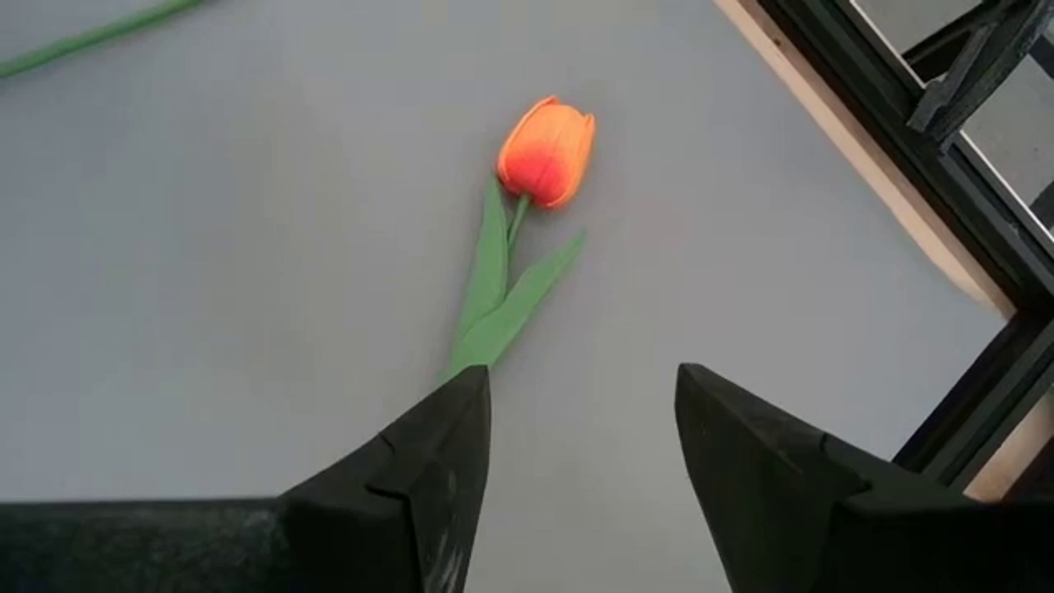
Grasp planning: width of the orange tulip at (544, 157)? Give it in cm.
Close to 3.3 cm.
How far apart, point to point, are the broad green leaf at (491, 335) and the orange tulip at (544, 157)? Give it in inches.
It comes to 2.9 in.
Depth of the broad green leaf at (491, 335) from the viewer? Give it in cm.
Its depth is about 21.5 cm.
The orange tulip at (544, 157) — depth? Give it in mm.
About 212 mm.
